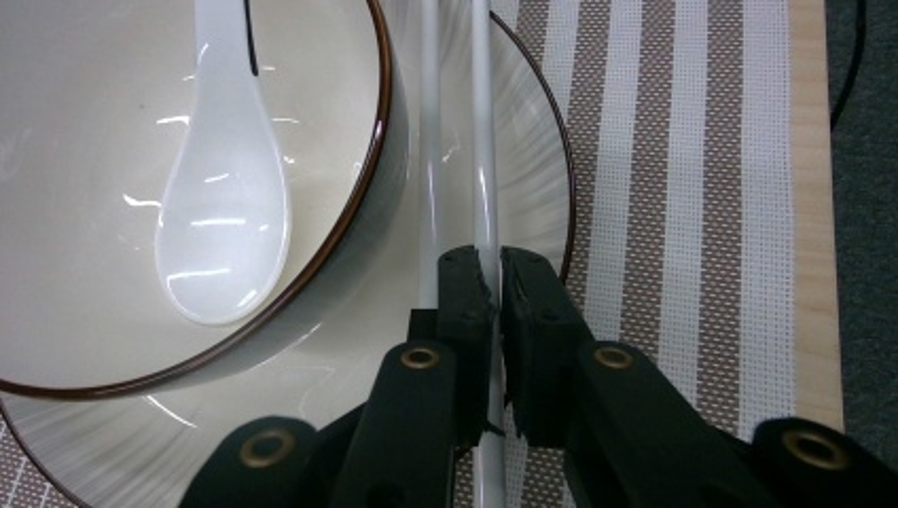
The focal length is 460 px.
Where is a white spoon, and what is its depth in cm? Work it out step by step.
Position in the image: (223, 212)
Edges: (210, 325), (248, 56)
Apparent size = sqrt((248 - 210)^2 + (325 - 56)^2) = 272 px
True size ≈ 7.3 cm
Distance from the camera = focal length * true size / apparent size = 460 * 7.3 / 272 = 12.3 cm
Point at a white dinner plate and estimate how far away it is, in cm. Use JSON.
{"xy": [536, 180], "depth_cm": 13.2}
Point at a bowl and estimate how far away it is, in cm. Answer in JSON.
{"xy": [104, 159], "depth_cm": 13.7}
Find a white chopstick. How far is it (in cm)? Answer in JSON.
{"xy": [483, 136], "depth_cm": 11.1}
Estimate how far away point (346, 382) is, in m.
0.139
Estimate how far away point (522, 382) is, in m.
0.078
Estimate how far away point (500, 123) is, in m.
0.136
